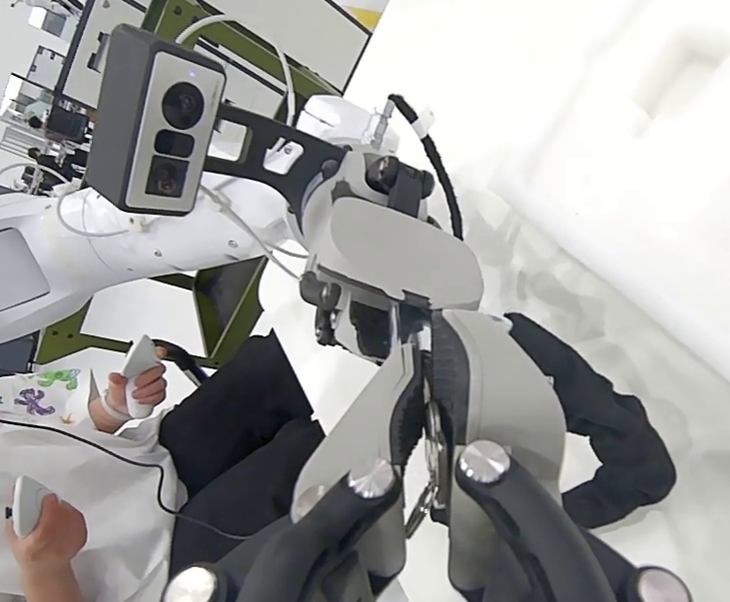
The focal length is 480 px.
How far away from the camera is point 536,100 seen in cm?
36.0

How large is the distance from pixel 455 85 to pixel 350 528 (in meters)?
0.447

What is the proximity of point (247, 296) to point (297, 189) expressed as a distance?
790 mm

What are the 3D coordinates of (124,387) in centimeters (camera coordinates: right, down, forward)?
(-37.5, 13.7, 78.7)

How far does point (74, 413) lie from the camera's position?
838 mm

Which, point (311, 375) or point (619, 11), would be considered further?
point (311, 375)

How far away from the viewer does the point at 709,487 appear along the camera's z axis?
0.204 m

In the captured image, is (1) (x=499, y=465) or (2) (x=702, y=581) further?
(2) (x=702, y=581)

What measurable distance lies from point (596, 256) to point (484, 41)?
27.4 cm

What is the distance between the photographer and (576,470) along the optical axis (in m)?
0.261

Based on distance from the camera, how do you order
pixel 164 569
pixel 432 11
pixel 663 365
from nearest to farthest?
pixel 663 365
pixel 432 11
pixel 164 569

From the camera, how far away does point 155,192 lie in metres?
0.218

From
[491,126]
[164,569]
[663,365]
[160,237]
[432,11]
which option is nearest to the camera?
[663,365]

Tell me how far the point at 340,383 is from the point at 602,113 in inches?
13.35

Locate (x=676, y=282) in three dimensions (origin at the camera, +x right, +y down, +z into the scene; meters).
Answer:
(0.147, -0.010, 0.209)

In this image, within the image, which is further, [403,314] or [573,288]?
[573,288]

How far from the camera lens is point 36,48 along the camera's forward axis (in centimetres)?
518.1

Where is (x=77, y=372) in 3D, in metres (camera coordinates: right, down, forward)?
(-0.521, 0.133, 0.928)

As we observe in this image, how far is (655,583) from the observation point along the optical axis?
0.059 metres

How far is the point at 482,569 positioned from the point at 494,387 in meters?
0.035

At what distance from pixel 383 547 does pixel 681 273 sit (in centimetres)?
20.4

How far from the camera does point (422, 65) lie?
0.496 metres

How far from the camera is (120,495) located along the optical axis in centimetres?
75.3
